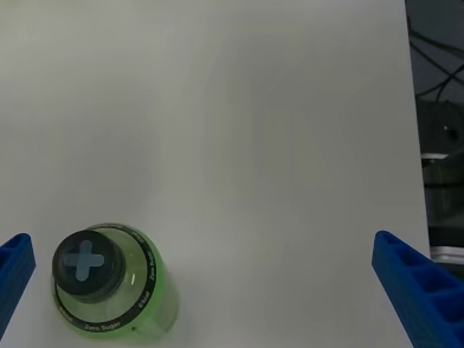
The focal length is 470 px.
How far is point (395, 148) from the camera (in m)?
0.459
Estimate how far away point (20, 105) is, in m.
0.484
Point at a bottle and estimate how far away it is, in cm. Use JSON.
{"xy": [98, 281], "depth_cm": 20.6}
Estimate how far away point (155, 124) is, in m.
0.474
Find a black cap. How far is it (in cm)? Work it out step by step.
Pixel: (87, 265)
Opposite edges: (58, 246), (117, 285)
Apparent size = √((117 - 58)² + (285 - 246)²) = 71 px
Actual size ≈ 3.3 cm
Distance = focal length · actual size / apparent size = 470 · 3.3 / 71 = 21.8 cm
